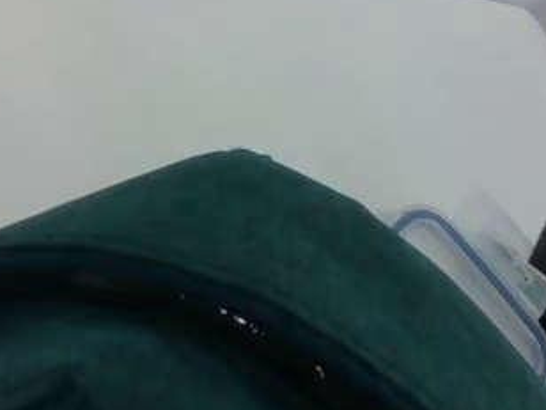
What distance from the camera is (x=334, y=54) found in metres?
0.629

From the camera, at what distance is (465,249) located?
619 millimetres

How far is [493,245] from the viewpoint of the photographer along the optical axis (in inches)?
25.76

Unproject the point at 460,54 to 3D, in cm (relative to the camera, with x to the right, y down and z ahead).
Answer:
(12.7, -10.2, 75.7)

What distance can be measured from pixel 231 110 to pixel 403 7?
24.0 centimetres

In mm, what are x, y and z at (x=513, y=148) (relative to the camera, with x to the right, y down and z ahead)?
(161, -37, 745)

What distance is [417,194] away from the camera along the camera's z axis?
620mm

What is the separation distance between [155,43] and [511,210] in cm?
29.0

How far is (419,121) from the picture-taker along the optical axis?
2.185 feet

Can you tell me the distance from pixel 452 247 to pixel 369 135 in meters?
0.078

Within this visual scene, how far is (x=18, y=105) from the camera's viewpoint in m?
0.422

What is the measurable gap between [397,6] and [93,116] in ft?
1.063

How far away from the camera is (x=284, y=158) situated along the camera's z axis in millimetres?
541

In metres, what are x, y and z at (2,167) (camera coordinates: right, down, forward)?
(-0.100, -0.014, 0.399)

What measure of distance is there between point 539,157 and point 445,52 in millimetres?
102

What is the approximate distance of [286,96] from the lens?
570 mm

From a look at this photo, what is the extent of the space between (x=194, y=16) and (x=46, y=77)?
0.120 m

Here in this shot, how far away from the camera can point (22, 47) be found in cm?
44.1
